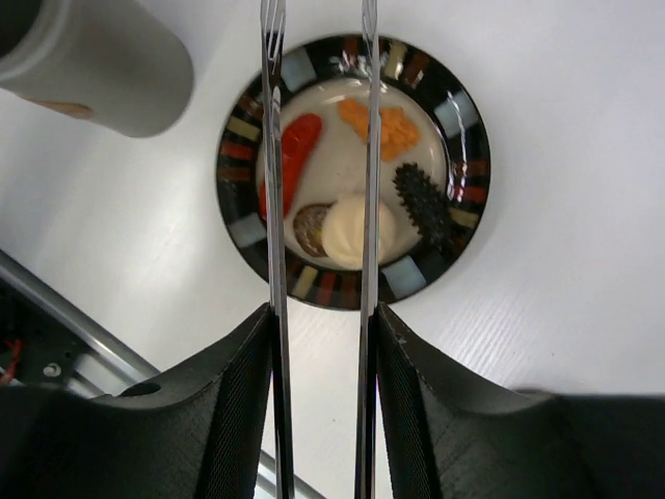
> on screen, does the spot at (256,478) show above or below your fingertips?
The spot at (256,478) appears below the fingertips in the photo.
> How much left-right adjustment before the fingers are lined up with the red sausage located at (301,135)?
2.0 cm left, roughly.
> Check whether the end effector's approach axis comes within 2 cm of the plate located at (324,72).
Nope.
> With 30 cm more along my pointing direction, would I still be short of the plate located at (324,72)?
Nope.
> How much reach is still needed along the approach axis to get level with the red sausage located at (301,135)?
Approx. 20.3 cm.
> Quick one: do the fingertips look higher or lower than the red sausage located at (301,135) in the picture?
The fingertips are lower in the picture.
